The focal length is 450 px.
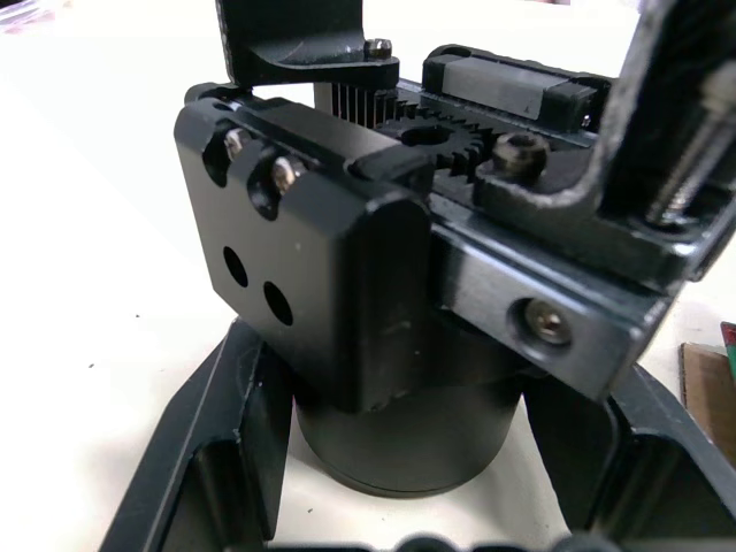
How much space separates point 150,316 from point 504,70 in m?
0.10

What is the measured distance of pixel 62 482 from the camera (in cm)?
8.5

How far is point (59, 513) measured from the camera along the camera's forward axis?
81mm

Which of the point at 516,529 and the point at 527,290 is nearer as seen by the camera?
the point at 527,290

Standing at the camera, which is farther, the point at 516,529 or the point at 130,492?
the point at 516,529

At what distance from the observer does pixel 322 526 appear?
85 mm

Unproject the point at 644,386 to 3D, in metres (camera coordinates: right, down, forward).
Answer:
(0.039, 0.016, 0.064)

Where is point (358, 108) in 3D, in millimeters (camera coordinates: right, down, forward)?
(-2, -29, 79)

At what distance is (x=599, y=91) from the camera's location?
2.78 inches

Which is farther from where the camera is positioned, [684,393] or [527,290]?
[684,393]

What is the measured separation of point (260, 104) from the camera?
6.5cm

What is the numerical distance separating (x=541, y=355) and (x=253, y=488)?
4.3 cm

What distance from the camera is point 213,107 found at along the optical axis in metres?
0.07

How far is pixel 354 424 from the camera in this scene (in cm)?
7.5

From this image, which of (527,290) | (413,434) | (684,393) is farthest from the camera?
(684,393)

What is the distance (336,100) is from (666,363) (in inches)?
4.15

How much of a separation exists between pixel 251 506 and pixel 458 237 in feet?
0.16

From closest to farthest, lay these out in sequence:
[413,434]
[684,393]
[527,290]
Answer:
[527,290] → [413,434] → [684,393]

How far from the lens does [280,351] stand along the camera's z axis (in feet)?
0.21

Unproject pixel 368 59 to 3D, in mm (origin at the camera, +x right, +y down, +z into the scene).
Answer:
(0, -37, 77)

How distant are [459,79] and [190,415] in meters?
0.06

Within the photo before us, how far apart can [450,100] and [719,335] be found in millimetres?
109

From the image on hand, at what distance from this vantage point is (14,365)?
0.342 feet
